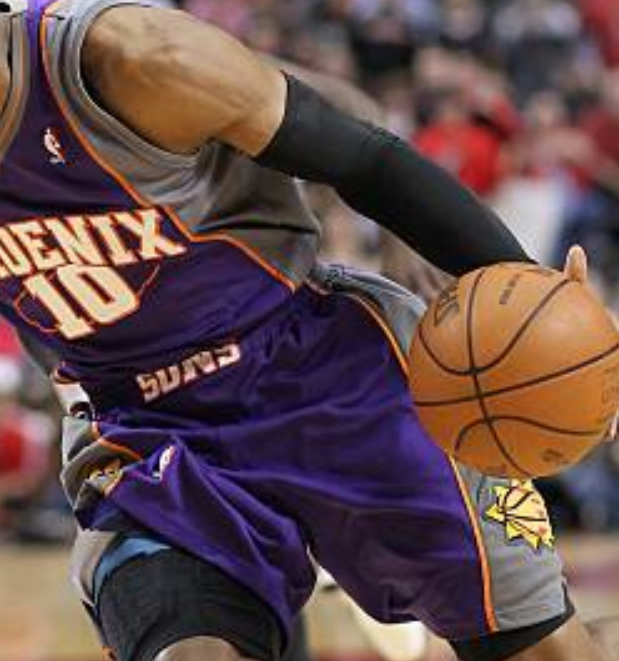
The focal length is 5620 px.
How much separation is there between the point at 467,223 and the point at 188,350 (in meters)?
0.66

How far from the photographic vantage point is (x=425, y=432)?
836cm

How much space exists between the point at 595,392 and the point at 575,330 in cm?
11

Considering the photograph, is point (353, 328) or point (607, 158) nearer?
point (353, 328)

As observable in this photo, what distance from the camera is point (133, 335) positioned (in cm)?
843

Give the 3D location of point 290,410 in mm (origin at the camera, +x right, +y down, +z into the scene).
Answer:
(-28, 119, 8400)

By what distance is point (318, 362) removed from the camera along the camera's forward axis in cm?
850

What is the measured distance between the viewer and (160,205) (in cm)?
824

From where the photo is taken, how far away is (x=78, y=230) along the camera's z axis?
8252 mm

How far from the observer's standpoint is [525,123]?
106 feet

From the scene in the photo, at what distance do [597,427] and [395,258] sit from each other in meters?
2.20

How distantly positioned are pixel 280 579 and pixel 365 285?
2.31ft

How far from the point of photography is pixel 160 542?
8.16 m

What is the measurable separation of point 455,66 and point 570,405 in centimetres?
2379

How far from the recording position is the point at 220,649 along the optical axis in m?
7.83

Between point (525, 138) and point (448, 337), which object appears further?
point (525, 138)

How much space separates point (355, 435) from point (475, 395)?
53cm

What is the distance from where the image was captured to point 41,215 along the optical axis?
27.1 feet

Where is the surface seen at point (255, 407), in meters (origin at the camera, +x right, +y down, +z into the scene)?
(-0.08, 0.12, 8.43)

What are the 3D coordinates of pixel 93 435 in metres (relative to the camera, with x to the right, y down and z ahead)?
(-0.33, 0.16, 8.68)

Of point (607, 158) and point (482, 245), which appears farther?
point (607, 158)
